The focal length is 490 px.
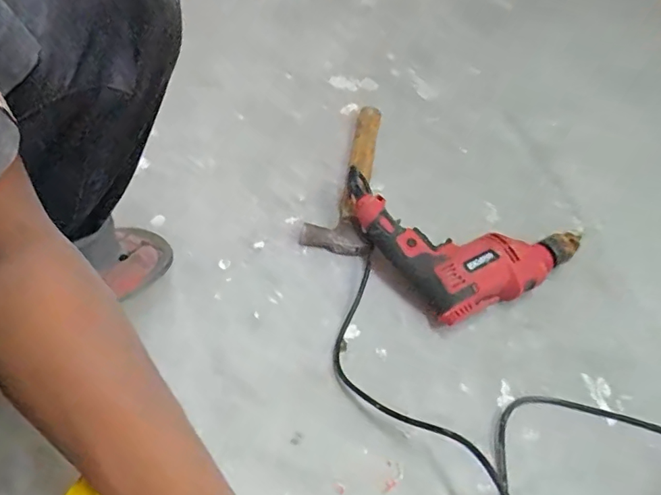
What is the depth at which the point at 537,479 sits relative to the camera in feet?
1.711

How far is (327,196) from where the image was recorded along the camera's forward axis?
0.708m

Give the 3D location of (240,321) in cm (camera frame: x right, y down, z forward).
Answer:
(-11.1, 9.1, 60.1)

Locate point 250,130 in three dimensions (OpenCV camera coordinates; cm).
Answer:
(-12.8, -18.6, 77.3)

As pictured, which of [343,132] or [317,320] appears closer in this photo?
[317,320]

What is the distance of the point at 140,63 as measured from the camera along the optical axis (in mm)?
311

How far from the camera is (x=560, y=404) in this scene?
56.9 centimetres

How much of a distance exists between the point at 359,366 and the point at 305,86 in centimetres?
48.7

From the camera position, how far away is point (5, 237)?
26.6 cm

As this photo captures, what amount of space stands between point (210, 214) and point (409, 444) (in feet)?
1.285

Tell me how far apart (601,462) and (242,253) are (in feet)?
1.577

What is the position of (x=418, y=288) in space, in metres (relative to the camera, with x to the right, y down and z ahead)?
(0.108, 0.050, 0.604)

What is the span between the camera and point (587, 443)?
1.788 feet

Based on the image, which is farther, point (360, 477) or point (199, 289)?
point (199, 289)

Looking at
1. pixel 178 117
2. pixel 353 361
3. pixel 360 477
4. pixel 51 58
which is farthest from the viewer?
pixel 178 117

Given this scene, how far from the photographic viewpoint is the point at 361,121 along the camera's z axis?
778 millimetres

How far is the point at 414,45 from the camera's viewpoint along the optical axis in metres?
0.921

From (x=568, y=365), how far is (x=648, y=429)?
0.103m

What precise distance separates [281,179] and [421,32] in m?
0.399

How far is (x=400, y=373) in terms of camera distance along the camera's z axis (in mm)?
576

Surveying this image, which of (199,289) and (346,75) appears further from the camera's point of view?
(346,75)

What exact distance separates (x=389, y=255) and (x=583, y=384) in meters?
0.270

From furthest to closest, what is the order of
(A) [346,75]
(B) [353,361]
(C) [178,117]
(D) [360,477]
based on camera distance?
(A) [346,75]
(C) [178,117]
(B) [353,361]
(D) [360,477]
